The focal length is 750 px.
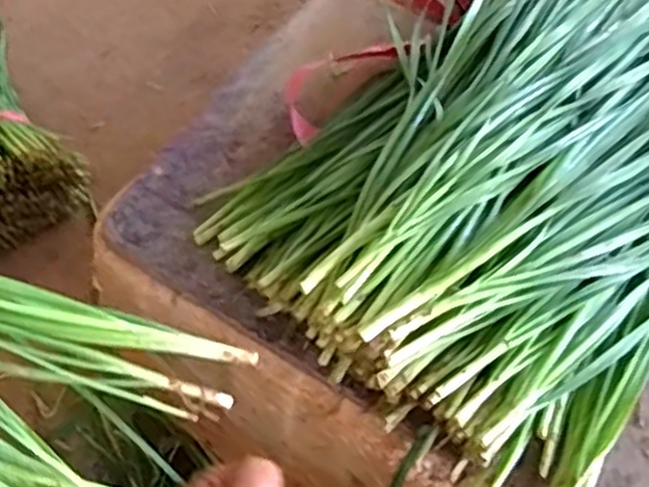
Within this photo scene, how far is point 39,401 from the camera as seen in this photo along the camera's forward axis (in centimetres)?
73.3

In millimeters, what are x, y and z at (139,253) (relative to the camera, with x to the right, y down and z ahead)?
(-117, 7, 472)

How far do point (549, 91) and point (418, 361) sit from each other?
19.2cm

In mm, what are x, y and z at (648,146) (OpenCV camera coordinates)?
(191, -57, 458)

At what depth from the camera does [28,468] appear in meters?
0.315

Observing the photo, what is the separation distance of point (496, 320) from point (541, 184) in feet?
0.283

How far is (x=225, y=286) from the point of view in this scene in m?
0.460

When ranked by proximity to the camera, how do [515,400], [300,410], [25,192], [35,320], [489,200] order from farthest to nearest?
[25,192] > [300,410] > [489,200] > [515,400] > [35,320]

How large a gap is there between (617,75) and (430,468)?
27.2 cm

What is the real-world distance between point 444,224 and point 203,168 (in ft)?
0.597

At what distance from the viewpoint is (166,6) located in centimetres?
105.4

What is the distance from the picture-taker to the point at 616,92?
0.482 metres

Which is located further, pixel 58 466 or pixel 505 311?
pixel 505 311

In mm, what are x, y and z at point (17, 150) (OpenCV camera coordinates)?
(-316, -94, 776)

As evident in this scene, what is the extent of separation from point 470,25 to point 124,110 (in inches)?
22.51

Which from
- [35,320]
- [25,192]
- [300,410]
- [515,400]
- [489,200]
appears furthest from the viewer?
[25,192]

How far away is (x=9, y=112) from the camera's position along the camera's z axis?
81.9cm

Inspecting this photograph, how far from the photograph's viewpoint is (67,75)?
3.214 feet

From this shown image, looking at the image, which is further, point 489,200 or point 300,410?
point 300,410

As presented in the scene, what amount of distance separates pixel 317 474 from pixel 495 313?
219 millimetres

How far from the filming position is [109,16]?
104.5 centimetres

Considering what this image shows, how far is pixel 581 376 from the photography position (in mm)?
392

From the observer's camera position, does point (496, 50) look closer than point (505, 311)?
No
